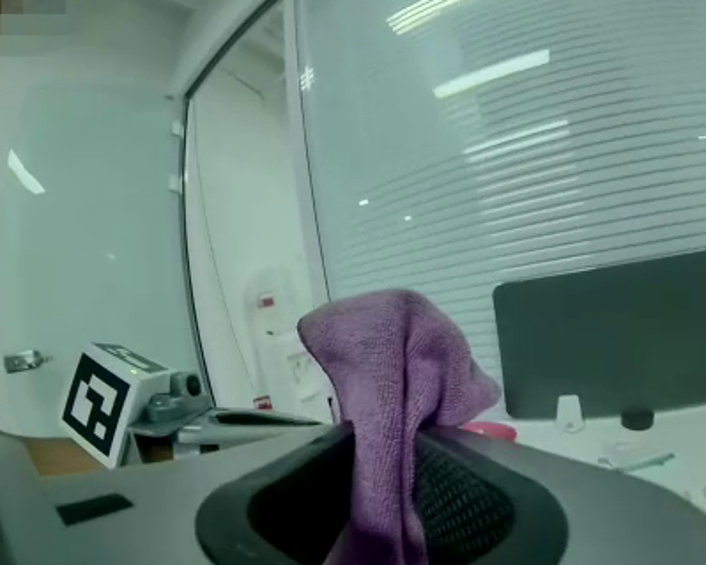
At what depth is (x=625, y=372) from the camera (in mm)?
271

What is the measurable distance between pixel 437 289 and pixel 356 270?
0.195 m

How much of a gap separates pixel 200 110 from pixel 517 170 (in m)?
1.929

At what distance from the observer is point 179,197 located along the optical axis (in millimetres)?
1248

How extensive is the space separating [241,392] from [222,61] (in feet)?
6.112

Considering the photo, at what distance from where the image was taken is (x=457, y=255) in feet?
1.598

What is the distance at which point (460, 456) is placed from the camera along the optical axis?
6.5 cm

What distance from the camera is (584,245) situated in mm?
350

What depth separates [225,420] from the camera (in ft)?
0.638

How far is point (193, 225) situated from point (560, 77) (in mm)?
1529

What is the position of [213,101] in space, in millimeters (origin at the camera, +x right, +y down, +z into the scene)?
(-986, -1238, 1566)

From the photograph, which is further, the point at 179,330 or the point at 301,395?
the point at 301,395

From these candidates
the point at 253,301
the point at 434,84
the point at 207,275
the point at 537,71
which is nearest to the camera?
the point at 537,71

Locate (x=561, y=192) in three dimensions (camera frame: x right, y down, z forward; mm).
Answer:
(355, -160, 368)

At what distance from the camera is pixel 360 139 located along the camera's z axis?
59.9 centimetres

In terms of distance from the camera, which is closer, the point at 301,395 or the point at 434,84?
the point at 434,84

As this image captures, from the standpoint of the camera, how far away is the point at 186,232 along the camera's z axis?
124.1cm

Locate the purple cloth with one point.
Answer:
[388,457]
